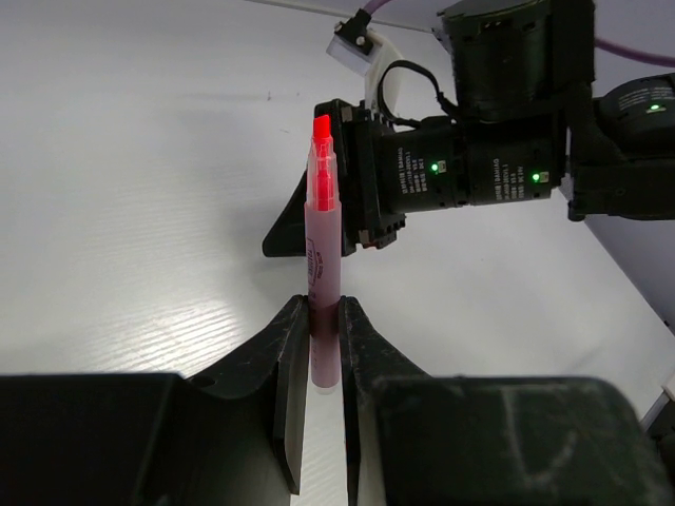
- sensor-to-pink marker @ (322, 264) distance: 13 cm.
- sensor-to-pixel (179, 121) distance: 39 cm.
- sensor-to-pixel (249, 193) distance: 38 cm.
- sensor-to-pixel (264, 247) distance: 31 cm.
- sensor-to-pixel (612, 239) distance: 69 cm.
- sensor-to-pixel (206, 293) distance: 31 cm.
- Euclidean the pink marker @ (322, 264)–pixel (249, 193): 27 cm.
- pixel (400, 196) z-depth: 27 cm.
